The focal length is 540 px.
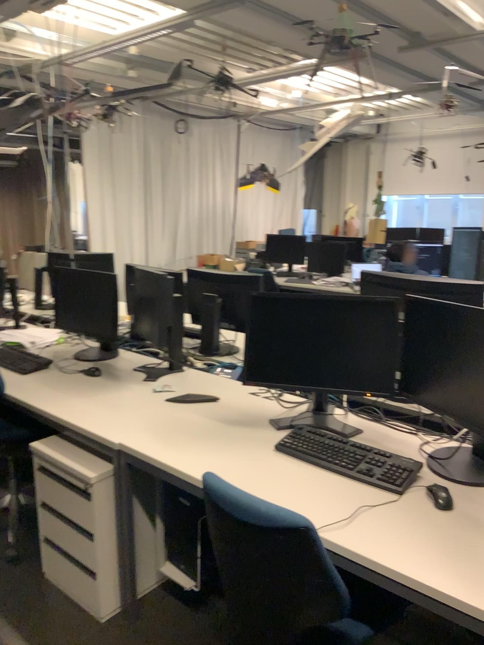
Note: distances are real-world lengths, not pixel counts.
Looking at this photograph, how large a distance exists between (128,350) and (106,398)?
2.39 ft

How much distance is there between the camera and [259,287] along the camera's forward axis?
208cm

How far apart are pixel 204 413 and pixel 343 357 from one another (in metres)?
0.62

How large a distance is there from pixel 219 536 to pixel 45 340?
214 cm

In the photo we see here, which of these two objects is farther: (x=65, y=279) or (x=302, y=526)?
(x=65, y=279)

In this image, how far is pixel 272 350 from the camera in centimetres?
203

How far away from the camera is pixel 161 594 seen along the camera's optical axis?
222cm

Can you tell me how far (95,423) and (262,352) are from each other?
700 millimetres

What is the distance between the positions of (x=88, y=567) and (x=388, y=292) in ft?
5.58

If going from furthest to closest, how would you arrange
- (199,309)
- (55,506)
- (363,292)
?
(199,309)
(363,292)
(55,506)

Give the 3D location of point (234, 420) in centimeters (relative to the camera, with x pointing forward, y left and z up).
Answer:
(210, 3, -41)

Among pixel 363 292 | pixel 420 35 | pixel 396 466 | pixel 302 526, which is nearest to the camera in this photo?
pixel 302 526

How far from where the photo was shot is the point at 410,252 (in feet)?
16.0

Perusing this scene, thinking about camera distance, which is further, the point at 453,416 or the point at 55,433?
the point at 55,433

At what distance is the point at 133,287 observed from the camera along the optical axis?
277cm

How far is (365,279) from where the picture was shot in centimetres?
266

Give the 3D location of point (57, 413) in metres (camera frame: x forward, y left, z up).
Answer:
(2.18, 0.74, -0.40)

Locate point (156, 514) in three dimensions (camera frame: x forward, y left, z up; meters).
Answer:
(2.10, 0.33, -0.77)

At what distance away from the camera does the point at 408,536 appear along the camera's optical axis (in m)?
1.35

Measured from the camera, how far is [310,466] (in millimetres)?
1711

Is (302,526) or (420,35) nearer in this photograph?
(302,526)

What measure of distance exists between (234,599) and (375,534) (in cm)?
40

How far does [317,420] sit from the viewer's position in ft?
6.82
